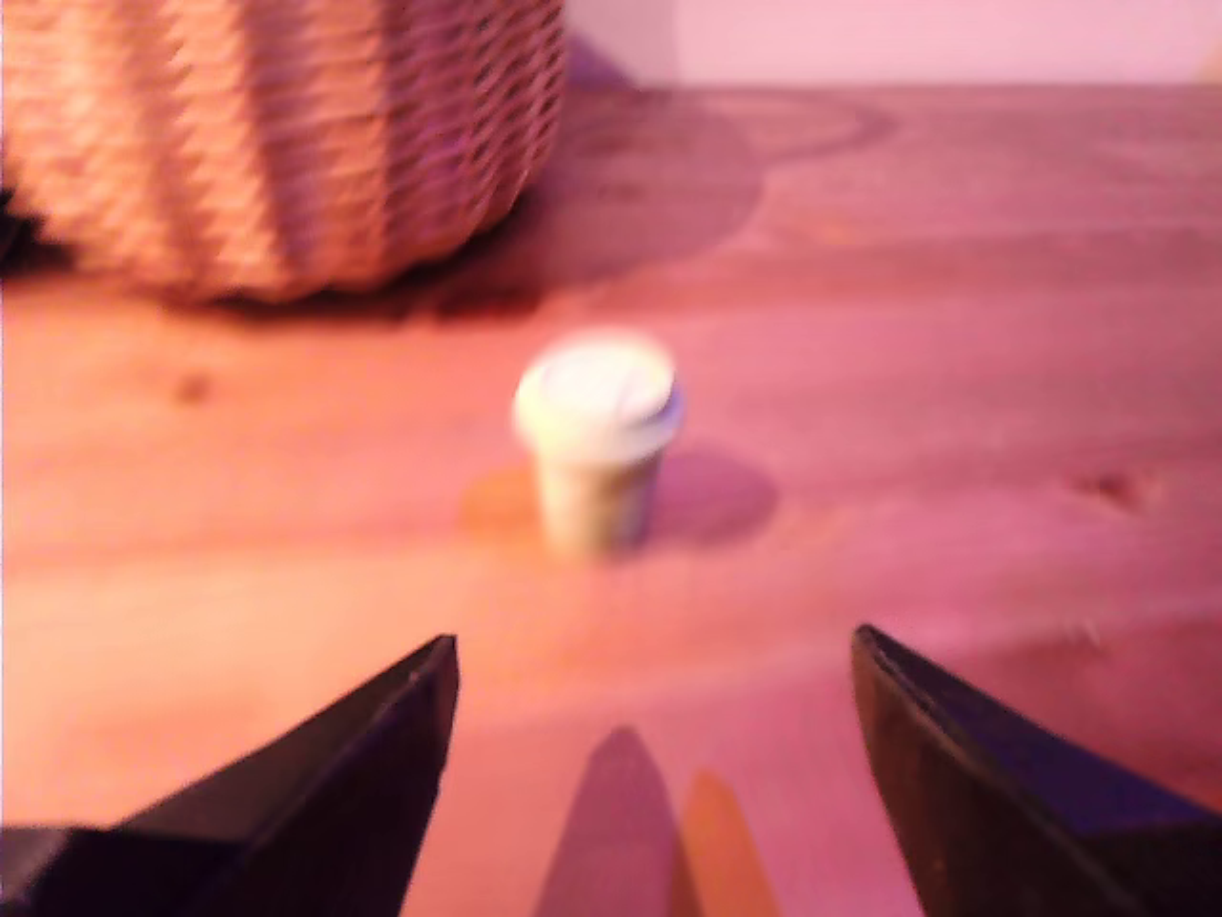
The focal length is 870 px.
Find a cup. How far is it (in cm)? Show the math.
Location: (596, 402)
Opposite edges: (534, 458), (679, 422)
Size in the image = √((679 - 534)² + (458 - 422)²) = 149 px
Physical size ≈ 3.1 cm
Depth = focal length · physical size / size in the image = 870 · 3.1 / 149 = 18.1 cm
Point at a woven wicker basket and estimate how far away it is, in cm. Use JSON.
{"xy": [270, 151], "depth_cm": 22.7}
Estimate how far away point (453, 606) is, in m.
0.19
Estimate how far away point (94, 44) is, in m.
0.20
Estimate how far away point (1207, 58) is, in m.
0.50
